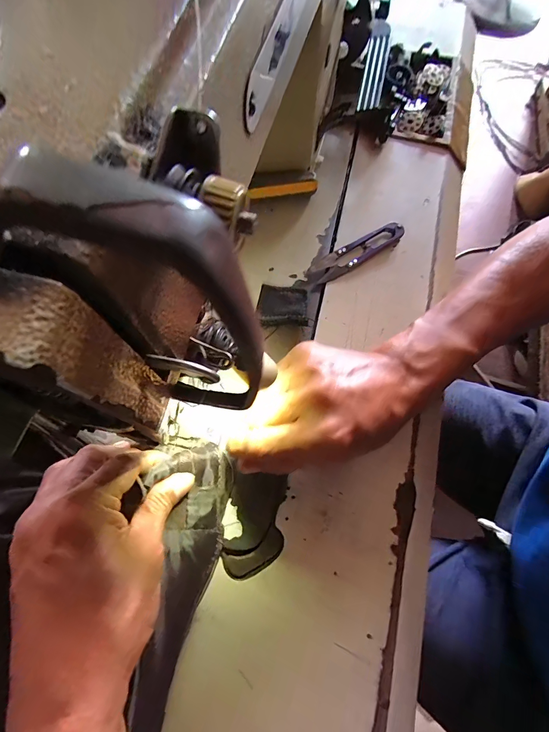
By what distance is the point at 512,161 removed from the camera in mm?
1396

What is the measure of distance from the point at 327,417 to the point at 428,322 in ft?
0.394

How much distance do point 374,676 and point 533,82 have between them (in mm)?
2298

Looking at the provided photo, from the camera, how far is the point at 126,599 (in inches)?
6.07

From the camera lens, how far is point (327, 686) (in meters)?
0.214

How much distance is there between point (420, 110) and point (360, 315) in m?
0.264

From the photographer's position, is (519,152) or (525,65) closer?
(519,152)

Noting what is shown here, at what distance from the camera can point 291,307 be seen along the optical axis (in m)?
0.301

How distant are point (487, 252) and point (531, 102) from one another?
0.865 metres

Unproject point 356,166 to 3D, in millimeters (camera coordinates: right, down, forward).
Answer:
(88, -214, 367)

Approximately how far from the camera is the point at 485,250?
1245mm

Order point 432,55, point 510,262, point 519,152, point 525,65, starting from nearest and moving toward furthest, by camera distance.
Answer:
1. point 510,262
2. point 432,55
3. point 519,152
4. point 525,65

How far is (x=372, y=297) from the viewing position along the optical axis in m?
0.309

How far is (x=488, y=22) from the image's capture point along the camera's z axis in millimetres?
1715

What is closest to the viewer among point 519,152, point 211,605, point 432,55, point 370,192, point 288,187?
point 211,605

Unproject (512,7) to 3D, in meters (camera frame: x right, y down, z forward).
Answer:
(1.138, -1.713, 1.639)

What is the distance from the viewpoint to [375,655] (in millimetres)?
221

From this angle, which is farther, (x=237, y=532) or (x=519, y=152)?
(x=519, y=152)

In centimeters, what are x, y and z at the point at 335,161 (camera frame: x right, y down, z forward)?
(6.5, -22.0, 37.0)

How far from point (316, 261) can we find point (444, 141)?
20.7 cm

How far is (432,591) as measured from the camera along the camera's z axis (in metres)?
0.370

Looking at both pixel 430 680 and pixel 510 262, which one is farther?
pixel 430 680

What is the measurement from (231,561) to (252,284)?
219mm
